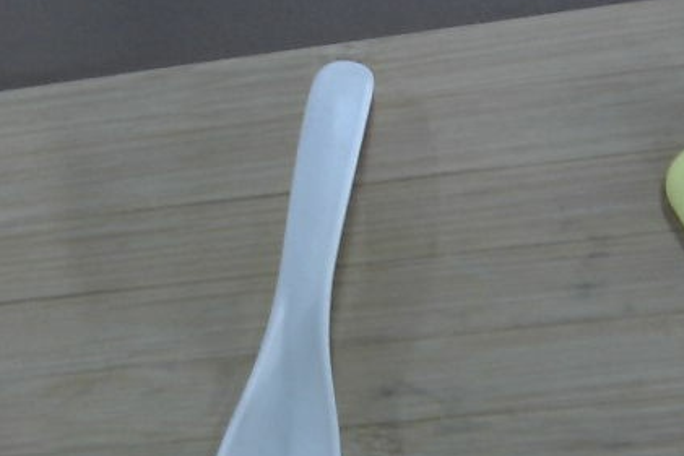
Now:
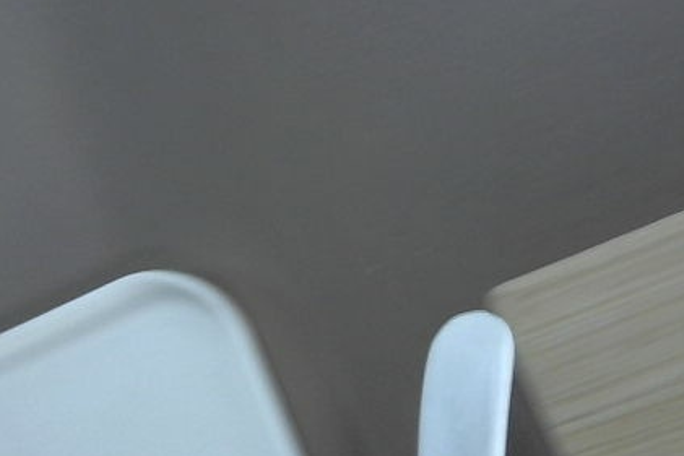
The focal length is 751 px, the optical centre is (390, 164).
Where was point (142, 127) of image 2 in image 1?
out of view
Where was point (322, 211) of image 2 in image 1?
out of view
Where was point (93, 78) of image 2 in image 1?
out of view
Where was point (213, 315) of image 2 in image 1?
out of view
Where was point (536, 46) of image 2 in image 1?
out of view
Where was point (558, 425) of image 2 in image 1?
out of view
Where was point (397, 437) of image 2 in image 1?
out of view
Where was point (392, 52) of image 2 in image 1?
out of view
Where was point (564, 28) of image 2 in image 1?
out of view
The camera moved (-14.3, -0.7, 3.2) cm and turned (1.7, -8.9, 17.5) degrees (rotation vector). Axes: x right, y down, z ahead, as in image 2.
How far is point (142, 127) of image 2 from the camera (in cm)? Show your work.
Match in image 1: out of view, so can't triangulate
Depth by eye ≈ 26.5 cm
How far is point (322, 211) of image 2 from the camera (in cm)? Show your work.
Match in image 1: out of view, so can't triangulate
Depth by eye ≈ 24.7 cm
